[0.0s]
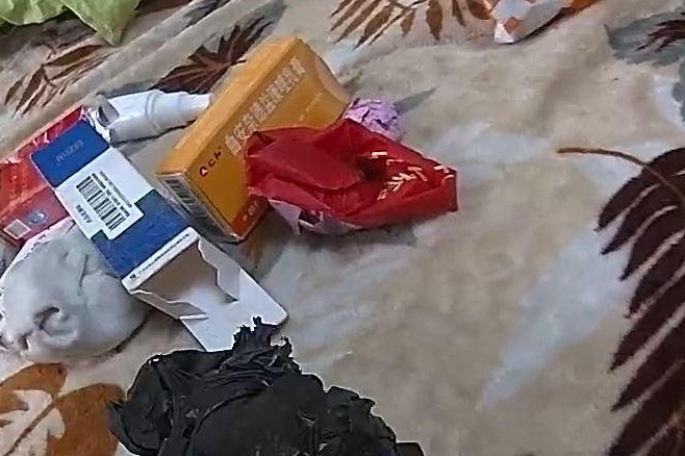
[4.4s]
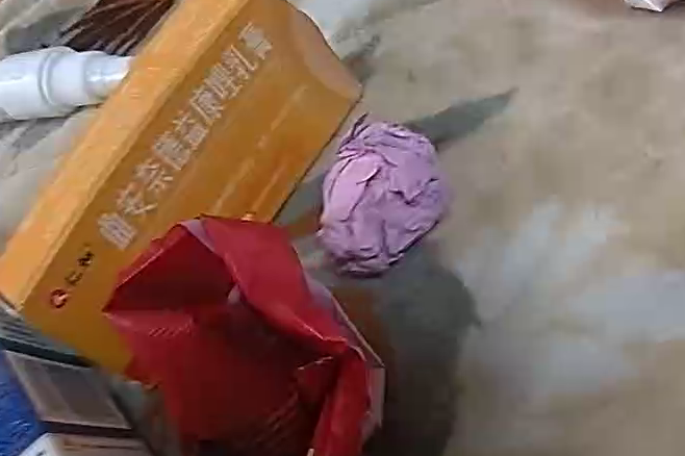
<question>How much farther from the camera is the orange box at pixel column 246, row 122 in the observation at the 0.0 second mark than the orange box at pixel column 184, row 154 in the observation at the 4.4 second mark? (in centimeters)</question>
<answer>13.7</answer>
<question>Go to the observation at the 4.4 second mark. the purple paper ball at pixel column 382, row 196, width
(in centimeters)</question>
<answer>2.8</answer>
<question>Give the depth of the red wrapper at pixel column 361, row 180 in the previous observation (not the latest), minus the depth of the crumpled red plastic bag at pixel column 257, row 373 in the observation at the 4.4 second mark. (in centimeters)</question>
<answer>14.1</answer>
